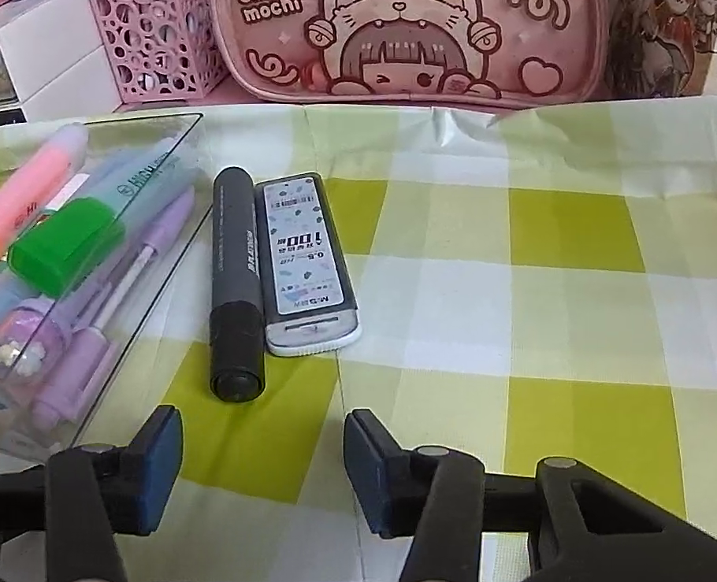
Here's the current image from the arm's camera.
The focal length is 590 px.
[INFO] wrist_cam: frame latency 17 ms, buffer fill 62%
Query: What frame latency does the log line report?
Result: The log line reports a frame latency of 17 ms.
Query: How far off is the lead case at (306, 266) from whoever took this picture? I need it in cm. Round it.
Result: 22
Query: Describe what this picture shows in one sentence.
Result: A black two-fingered gripper is held over a green and white checked tablecloth with a black marker, a small flat case, a clear container of pens and highlighters, and a pink pouch at the back.
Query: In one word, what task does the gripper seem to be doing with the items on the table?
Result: Grasping
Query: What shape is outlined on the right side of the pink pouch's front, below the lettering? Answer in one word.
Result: Heart
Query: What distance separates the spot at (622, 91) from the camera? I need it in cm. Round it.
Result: 31
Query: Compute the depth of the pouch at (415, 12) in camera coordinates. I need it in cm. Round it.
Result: 29
